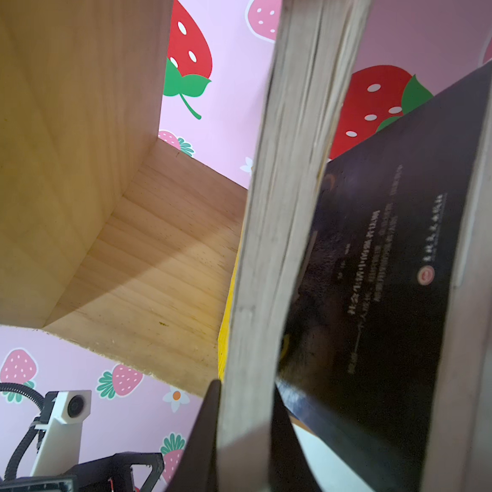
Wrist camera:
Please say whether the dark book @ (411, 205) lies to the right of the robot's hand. Yes
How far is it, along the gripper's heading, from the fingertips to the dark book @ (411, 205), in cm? 5.0 cm
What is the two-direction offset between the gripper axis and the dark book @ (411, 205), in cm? Right: 7.2 cm, up: 4.3 cm
